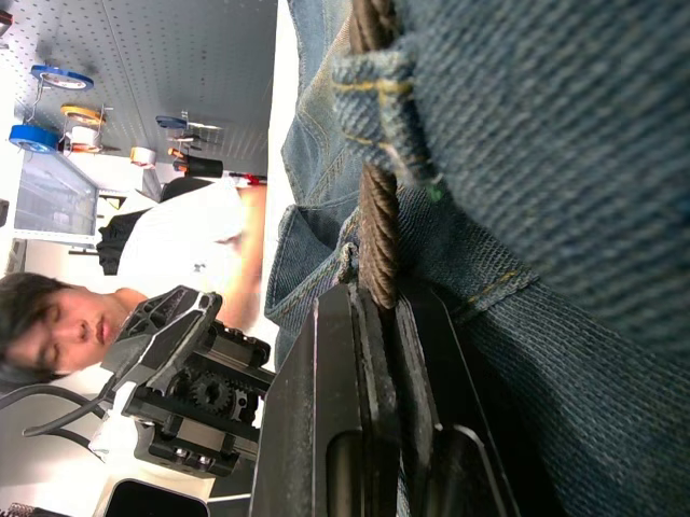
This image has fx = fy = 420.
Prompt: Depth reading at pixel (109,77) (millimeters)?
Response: 833 mm.

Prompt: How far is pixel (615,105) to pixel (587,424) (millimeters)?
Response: 53 mm.

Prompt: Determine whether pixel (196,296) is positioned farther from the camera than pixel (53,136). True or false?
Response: False.

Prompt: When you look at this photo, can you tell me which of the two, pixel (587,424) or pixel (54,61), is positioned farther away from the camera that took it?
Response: Pixel (54,61).

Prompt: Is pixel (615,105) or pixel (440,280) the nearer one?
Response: Pixel (615,105).

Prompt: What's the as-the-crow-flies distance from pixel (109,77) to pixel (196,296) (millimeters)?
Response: 849 mm.

